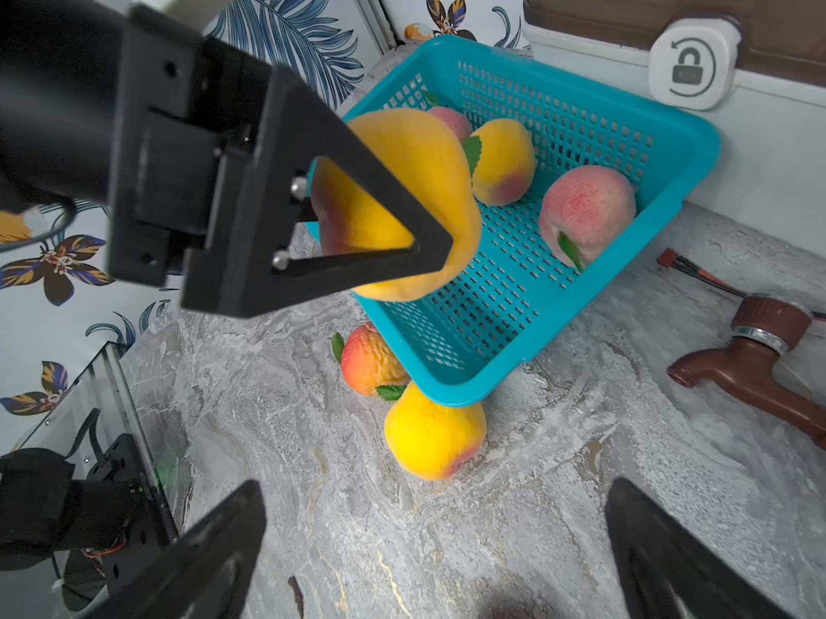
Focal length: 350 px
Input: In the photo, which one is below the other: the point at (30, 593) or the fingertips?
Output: The point at (30, 593) appears below the fingertips in the photo.
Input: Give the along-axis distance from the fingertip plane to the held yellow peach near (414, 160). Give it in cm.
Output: Depth-wise, along the approach, the held yellow peach near (414, 160) lies in front of the fingers by 9.3 centimetres.
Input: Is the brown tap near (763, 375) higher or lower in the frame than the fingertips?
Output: In the frame, the brown tap near (763, 375) appears higher than the fingertips.
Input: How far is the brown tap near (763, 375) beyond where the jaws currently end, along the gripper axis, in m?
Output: The gripper's remaining advance to be level with the brown tap near (763, 375) is 0.130 metres.
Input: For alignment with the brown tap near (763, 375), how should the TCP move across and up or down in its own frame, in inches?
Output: The in-plane displacement from the gripper axis to the brown tap near (763, 375) amounts to 8.7 inches right and 2.3 inches down.
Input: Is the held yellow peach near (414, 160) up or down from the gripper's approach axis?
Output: In the gripper frame, pointing straight at the held yellow peach near (414, 160) requires the gripper to move up.
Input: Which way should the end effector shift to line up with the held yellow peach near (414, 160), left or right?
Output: To center on the held yellow peach near (414, 160), the arm must translate left.
